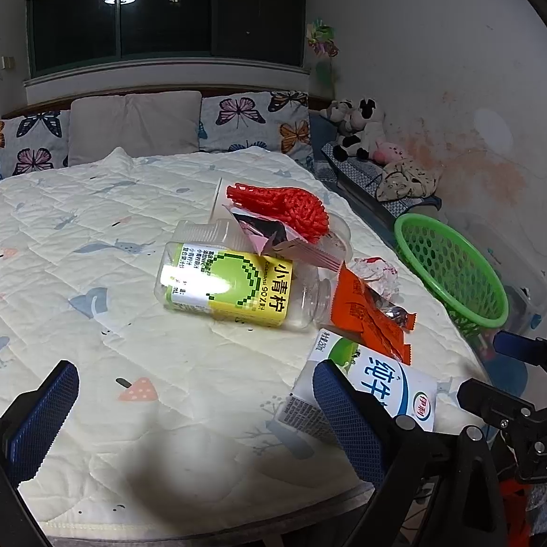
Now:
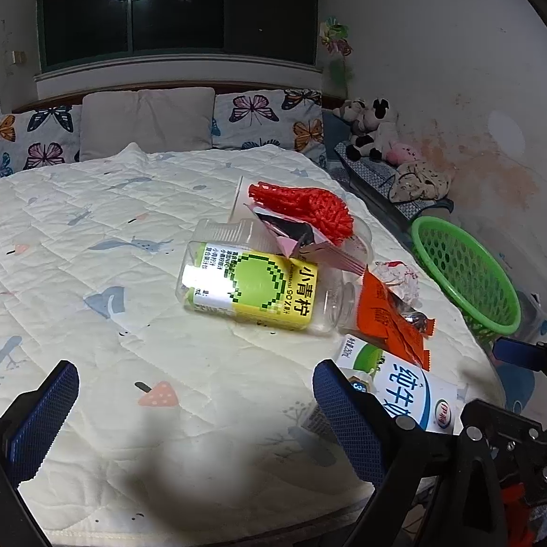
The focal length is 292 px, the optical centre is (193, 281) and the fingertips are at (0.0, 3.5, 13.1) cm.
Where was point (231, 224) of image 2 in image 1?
[209, 225]
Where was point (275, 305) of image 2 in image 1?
[250, 302]
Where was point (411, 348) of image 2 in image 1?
[389, 342]
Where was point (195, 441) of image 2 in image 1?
[173, 434]
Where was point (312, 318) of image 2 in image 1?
[288, 314]
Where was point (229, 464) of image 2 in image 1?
[206, 457]
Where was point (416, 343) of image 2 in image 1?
[395, 338]
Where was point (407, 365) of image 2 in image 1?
[383, 358]
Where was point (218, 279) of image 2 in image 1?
[194, 278]
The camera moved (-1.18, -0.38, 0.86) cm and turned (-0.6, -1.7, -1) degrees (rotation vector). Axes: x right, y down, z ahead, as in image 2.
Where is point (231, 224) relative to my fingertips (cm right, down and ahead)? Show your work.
Match in image 1: (209, 225)
Lens distortion: too large to triangulate
Depth: about 26.0 cm
Right of the camera: about 3.5 cm
Down from the camera: about -5.2 cm
From the fingertips = (right, down, depth) - fingertips = (3.5, -5.2, 26.0) - (0.0, 3.5, 13.1) = (3.5, -8.7, 12.9) cm
Between the fingers? no
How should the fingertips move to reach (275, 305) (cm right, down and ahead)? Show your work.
Match in image 1: (250, 302)
Lens distortion: too large to triangulate
Depth: about 22.3 cm
Right of the camera: about 6.5 cm
Down from the camera: about 1.9 cm
From the fingertips = (right, down, depth) - fingertips = (6.5, 1.9, 22.3) - (0.0, 3.5, 13.1) = (6.5, -1.6, 9.2) cm
Between the fingers? no
